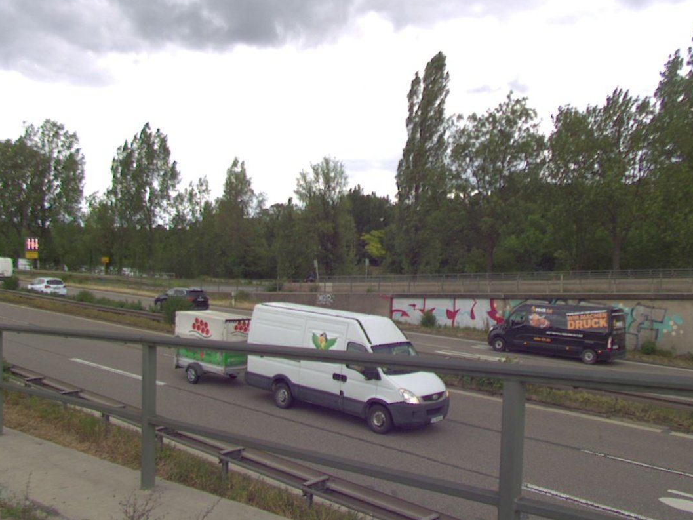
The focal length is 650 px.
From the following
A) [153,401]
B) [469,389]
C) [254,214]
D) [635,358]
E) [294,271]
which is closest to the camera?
[153,401]

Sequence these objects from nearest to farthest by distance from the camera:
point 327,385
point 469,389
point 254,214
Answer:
point 327,385, point 469,389, point 254,214

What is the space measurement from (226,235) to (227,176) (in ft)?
30.3

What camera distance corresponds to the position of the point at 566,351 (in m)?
28.8

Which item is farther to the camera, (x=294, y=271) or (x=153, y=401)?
(x=294, y=271)

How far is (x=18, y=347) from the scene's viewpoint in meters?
26.3

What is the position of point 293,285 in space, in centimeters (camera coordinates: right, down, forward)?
(-474, 222, 5801)

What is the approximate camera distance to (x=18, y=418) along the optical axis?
15039 millimetres

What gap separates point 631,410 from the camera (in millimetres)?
18360

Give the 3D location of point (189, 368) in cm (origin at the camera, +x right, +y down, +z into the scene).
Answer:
(-497, 333, 2047)

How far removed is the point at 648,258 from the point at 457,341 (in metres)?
22.2

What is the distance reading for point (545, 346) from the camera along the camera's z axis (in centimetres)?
2947

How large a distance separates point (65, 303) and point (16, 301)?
6708mm

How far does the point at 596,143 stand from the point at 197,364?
2799 centimetres

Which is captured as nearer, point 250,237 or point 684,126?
point 684,126

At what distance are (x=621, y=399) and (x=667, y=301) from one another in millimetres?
15095

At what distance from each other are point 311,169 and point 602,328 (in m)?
42.4

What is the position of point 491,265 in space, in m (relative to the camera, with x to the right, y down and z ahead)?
(10.75, 0.43, 48.77)

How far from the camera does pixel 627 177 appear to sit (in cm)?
4389

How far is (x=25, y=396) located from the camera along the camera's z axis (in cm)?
1640

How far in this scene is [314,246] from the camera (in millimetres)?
66424

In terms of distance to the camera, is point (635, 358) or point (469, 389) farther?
point (635, 358)

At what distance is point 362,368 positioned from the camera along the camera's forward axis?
16670 mm
